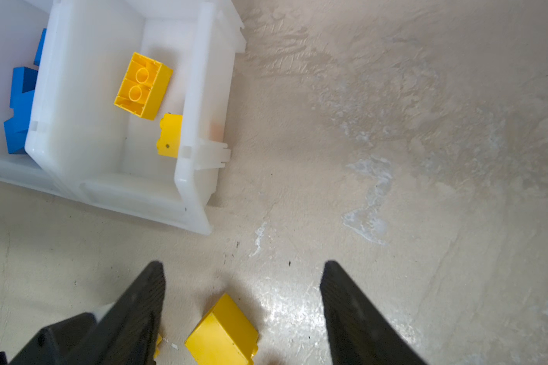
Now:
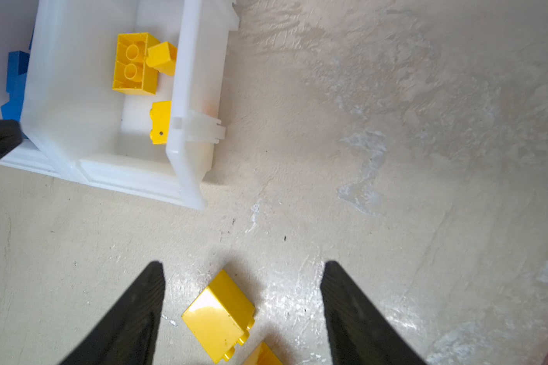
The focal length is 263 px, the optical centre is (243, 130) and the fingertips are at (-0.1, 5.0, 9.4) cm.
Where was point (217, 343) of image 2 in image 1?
out of view
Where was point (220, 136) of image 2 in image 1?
[226, 159]
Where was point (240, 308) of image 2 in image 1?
[243, 333]
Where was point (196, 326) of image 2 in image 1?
[199, 353]
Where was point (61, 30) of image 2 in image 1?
[70, 52]
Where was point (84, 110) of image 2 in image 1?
[89, 130]
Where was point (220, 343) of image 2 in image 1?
out of view
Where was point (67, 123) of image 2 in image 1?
[73, 143]
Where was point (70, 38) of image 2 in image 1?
[78, 60]
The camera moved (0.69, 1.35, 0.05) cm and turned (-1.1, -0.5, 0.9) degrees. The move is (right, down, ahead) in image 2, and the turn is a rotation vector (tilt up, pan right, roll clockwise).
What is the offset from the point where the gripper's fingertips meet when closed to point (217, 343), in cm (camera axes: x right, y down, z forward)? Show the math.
Match in image 1: out of view, so can't triangulate
Depth by eye: about 18.4 cm
Right of the camera: about -1.8 cm
Down from the camera: about 14.0 cm
Offset = (right, down, depth) - fingertips = (-1.8, 14.0, 18.4) - (-0.1, 5.0, 9.4) = (-1.7, 9.0, 9.0) cm
Between the fingers? no
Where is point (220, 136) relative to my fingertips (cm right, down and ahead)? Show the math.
Match in image 1: (226, 159)
Lens distortion: small, but non-square pixels can throw off triangulation
Depth by eye: about 21.8 cm
Right of the camera = (x - centre x) * depth / focal length = (220 - 243) * 21.8 / 263 = -1.9 cm
Down from the camera = (y - centre y) * depth / focal length = (136 - 130) * 21.8 / 263 = 0.5 cm
Offset = (right, down, depth) - fingertips = (-1.9, 0.5, 21.8) - (-0.1, 5.0, 9.4) = (-1.8, -4.5, 12.4) cm
Between the fingers? no
